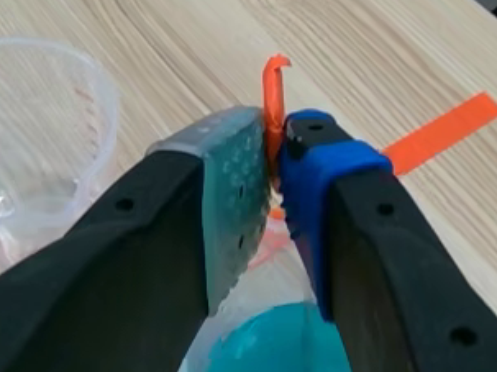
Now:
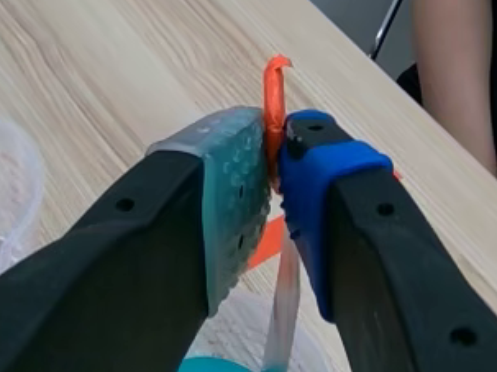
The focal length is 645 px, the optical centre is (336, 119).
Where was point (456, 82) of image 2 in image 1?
out of view
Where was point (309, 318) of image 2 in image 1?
hidden
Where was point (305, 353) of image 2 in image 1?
hidden
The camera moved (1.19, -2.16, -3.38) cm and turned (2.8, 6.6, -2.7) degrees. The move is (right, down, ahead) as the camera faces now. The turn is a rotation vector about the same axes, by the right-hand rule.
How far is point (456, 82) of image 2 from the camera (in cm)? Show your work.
In image 1: out of view, so can't triangulate
Depth ≈ 64.6 cm
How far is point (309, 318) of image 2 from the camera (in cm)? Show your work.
In image 1: hidden, so can't triangulate
Depth ≈ 35.7 cm
